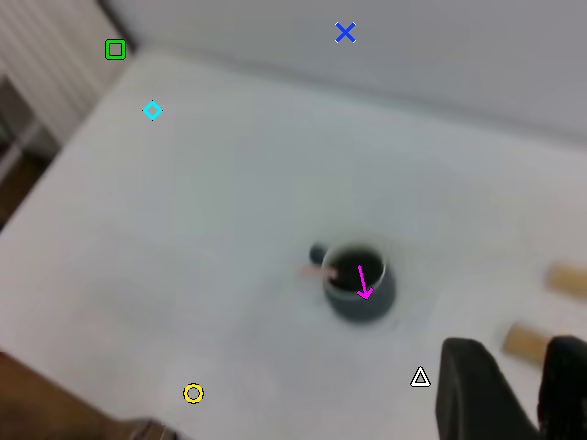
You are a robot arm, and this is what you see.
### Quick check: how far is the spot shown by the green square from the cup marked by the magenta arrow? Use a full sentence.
The Euclidean distance from the spot shown by the green square to the cup marked by the magenta arrow measures 732 mm.

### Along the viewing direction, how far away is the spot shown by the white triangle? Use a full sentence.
From the look of it, the spot shown by the white triangle is 678 mm from the camera.

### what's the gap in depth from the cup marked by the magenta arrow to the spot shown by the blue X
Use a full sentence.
Relative to the cup marked by the magenta arrow, the spot shown by the blue X is further back by 141 mm.

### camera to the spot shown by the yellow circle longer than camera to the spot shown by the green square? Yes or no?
No.

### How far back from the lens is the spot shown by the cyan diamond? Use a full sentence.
Along the camera's viewing axis, the spot shown by the cyan diamond is 994 mm out.

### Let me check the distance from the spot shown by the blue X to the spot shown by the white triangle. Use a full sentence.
Taking depth into account, the spot shown by the blue X and the spot shown by the white triangle are 483 mm apart.

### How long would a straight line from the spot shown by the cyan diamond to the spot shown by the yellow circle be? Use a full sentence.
The Euclidean distance from the spot shown by the cyan diamond to the spot shown by the yellow circle measures 512 mm.

